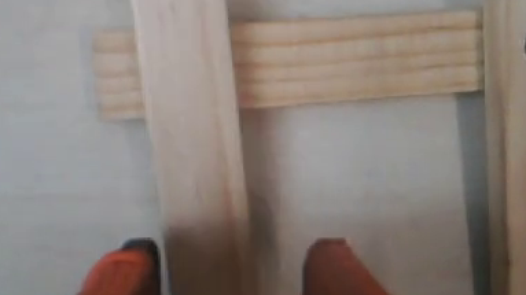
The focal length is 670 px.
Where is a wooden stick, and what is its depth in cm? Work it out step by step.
Position in the image: (181, 25)
Edges: (166, 230), (247, 220)
Size in the image = √((247 - 166)² + (230 - 220)²) = 82 px
Actual size ≈ 1.4 cm
Distance from the camera = focal length × actual size / size in the image = 670 × 1.4 / 82 = 11.4 cm
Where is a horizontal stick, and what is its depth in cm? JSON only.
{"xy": [294, 62], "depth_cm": 12.9}
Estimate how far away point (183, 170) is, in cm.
11.6
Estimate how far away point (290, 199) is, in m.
0.137
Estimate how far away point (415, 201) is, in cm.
14.5
